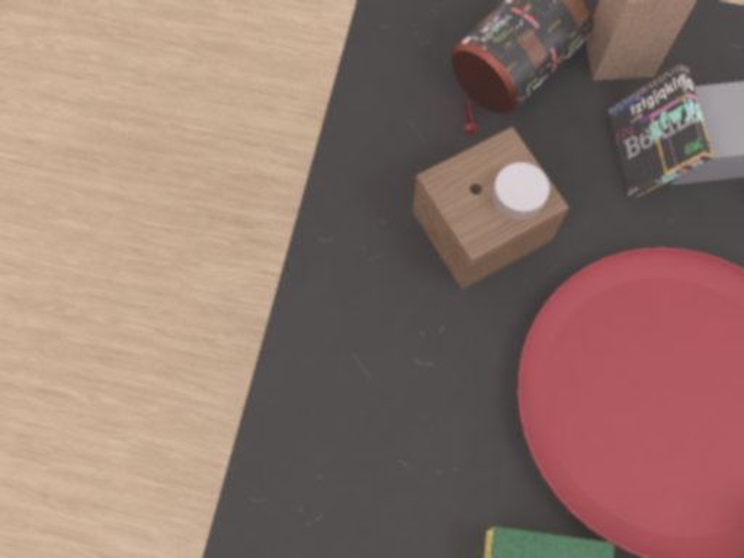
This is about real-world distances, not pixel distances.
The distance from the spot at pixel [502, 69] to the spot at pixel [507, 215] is 13 cm.
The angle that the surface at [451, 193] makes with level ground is 0 deg.
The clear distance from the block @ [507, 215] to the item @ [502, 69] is 4 cm.
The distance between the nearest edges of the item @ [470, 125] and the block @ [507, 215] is 4 cm.
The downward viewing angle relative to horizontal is 70 deg.
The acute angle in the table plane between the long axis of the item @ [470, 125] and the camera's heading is 4 deg.
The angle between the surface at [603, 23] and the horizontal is 90 deg.
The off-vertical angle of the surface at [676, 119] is 34 deg.
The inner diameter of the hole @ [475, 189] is 1 cm.
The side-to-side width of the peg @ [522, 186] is 4 cm.
